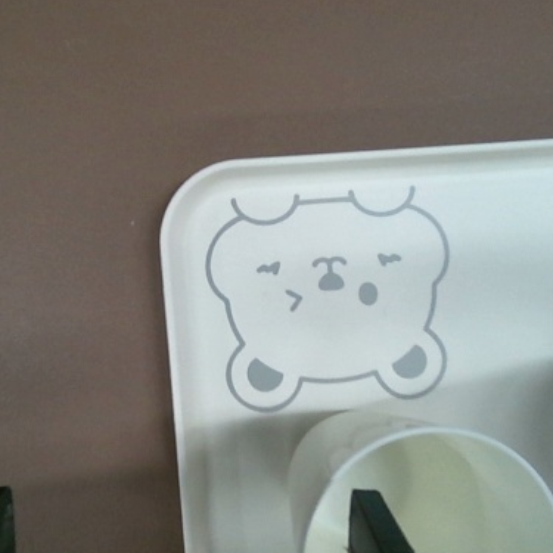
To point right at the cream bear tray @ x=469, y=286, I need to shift 5 inches to the right and 2 inches up.
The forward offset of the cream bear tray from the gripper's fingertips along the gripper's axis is 3 inches.
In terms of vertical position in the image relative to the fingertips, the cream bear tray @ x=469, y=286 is further up.
